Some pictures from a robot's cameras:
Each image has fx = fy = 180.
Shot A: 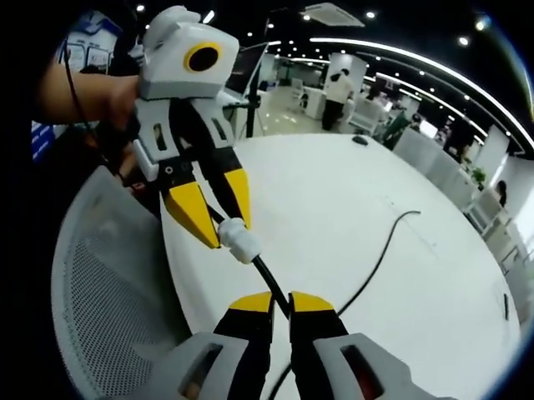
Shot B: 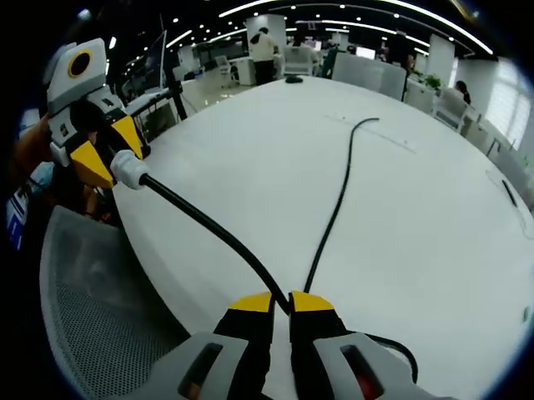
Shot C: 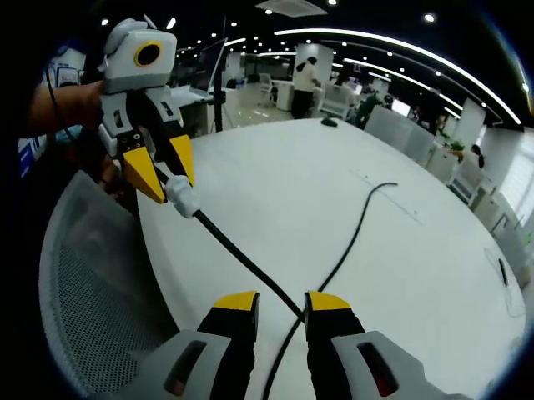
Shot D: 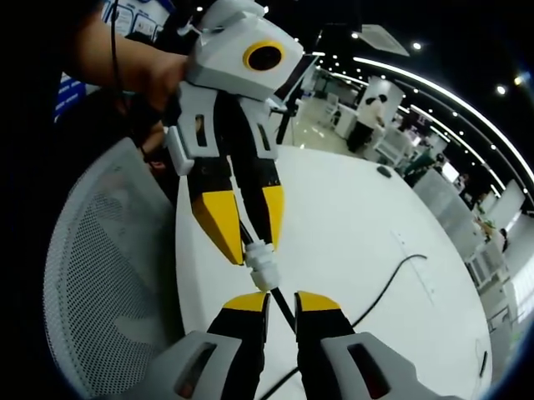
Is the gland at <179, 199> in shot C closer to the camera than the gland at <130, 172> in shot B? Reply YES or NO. NO
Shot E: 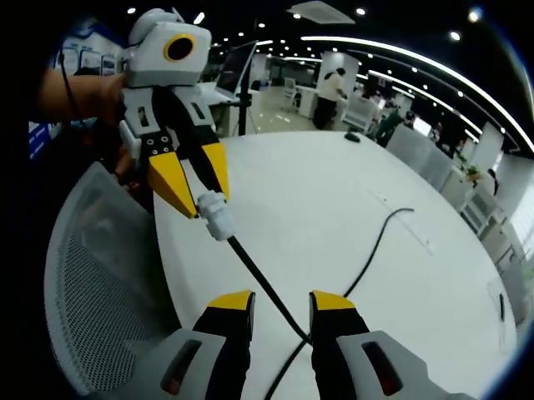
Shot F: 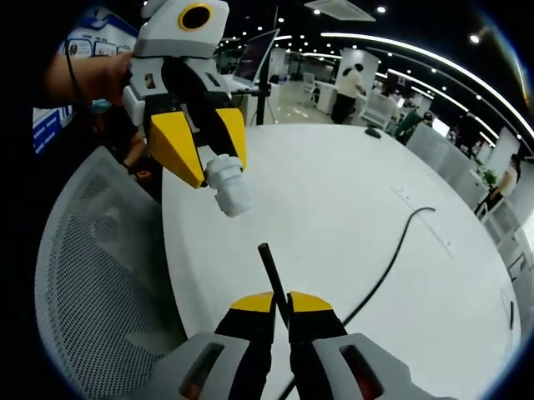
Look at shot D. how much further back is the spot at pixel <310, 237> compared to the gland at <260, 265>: 263 millimeters
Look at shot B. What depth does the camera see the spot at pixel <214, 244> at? 235 millimeters
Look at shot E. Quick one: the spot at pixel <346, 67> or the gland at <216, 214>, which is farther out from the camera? The spot at pixel <346, 67>
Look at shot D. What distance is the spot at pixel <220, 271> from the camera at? 262 millimeters
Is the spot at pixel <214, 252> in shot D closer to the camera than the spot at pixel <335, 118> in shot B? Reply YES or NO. YES
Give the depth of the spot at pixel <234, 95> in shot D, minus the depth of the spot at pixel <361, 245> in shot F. -173 millimeters
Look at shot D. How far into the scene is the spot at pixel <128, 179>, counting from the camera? 216 millimeters
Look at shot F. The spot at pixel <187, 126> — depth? 83 millimeters
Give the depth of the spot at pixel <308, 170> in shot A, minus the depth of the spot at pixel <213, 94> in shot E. -82 millimeters
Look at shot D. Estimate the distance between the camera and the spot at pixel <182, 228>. 295 millimeters
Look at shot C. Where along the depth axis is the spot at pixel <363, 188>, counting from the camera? 465 millimeters
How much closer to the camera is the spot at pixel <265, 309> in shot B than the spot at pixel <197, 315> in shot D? 120 millimeters
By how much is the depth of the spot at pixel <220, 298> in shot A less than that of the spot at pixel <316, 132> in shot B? 172 millimeters
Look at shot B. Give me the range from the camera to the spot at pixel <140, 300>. 178 millimeters
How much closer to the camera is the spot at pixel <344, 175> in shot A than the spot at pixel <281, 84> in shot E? 4300 millimeters
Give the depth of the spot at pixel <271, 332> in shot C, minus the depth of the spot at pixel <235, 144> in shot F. 88 millimeters
